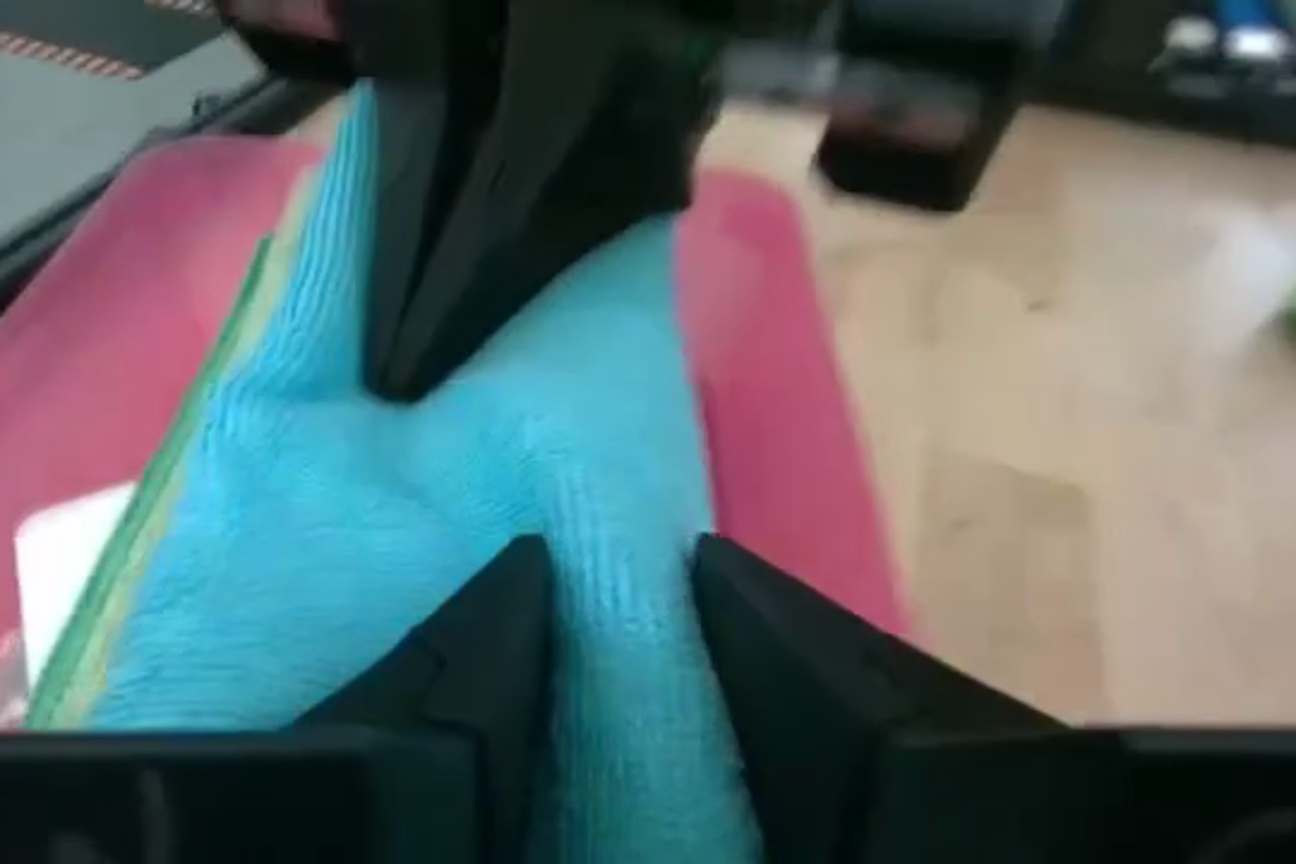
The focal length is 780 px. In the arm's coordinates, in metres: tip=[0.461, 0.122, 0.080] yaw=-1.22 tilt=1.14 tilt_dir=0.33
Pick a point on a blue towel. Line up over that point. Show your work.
Blue towel: at (618, 541)
Where the gripper would land: (625, 574)
Error right in the image ≈ -0.002 m
Error up in the image ≈ 0.000 m
Image right, in the arm's axes = (cos(yaw), sin(yaw)) = (cos(-1.22), sin(-1.22)) = (0.344, -0.939)
Image up, in the arm's axes = (-sin(yaw), cos(yaw)) = (0.939, 0.344)
Move = error right × image right + error up × image up = -0.002 × (0.344, -0.939) + 0.000 × (0.939, 0.344) = (-0.001, 0.002) m
New position = tip + move = (0.461, 0.122) + (-0.001, 0.002) = (0.460, 0.124) m
Distance to move = √((-0.001)² + 0.002²) = 0.002 m
Lined up to begin with (within 0.02 m)? 0.002 < 0.02, so yes
